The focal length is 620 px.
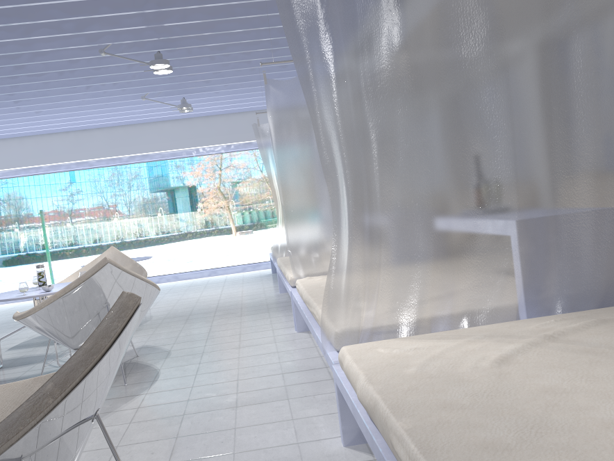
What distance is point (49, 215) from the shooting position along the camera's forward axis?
10.9 m

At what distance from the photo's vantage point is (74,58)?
17.9ft

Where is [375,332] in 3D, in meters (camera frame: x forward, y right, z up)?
(2.39, 0.26, -0.39)

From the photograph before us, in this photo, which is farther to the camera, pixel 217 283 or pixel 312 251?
pixel 217 283

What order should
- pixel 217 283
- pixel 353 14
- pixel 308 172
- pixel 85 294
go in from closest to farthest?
pixel 353 14, pixel 85 294, pixel 308 172, pixel 217 283

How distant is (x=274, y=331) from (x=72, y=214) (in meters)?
7.50

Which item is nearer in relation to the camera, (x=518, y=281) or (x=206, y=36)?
(x=518, y=281)

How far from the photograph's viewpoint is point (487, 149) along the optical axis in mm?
2374

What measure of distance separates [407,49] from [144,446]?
191 cm

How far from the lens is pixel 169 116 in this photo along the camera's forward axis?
930 centimetres

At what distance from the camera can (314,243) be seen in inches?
179

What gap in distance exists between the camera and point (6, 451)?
117 cm

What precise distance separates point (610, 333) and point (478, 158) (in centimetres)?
81

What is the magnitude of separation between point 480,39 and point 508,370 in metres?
1.30

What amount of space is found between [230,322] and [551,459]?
432 cm

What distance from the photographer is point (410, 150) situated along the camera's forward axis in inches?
92.2

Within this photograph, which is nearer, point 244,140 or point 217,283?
point 217,283

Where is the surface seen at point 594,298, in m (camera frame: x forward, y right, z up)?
(2.43, 1.13, -0.27)

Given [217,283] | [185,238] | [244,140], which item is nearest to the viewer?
[217,283]

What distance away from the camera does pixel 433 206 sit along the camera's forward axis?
7.68ft

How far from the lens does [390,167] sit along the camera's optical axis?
2352 millimetres

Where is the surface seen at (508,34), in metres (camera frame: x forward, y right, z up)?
(2.33, 0.76, 0.74)

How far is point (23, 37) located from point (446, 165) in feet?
12.5
